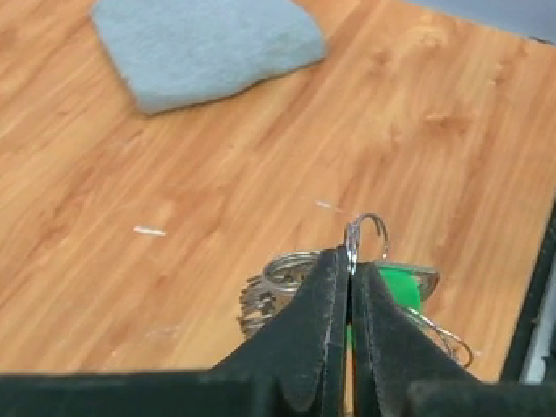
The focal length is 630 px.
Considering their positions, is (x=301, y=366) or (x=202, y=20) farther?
(x=202, y=20)

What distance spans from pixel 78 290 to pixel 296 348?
44.0cm

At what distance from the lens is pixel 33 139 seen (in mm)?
593

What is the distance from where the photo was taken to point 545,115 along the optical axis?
0.581 metres

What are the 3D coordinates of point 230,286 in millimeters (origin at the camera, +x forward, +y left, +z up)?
(494, 35, -60)

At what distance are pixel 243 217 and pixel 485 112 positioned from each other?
0.834 feet

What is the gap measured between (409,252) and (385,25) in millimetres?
287

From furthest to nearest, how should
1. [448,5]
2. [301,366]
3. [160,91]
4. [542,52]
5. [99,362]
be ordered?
[448,5]
[542,52]
[160,91]
[99,362]
[301,366]

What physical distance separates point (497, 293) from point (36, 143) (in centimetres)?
42.0

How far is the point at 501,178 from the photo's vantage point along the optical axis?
54.0cm

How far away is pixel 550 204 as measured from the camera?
1.712ft

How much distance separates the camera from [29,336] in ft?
1.574

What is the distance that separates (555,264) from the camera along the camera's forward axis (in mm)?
485

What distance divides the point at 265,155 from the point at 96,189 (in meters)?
0.147

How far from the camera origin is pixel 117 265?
51.1 cm

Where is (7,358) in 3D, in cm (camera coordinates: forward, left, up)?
(47.2, 19.0, -10.5)

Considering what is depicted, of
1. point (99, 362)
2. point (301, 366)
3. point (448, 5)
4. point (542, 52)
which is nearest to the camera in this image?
point (301, 366)

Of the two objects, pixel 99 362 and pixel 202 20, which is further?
pixel 202 20

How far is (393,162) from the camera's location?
1.829ft

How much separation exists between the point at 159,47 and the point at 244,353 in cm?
57.6

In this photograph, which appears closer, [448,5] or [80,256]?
[80,256]

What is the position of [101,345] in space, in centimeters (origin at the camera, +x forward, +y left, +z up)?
(47.3, 12.6, -9.8)

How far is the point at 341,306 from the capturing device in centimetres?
10.9
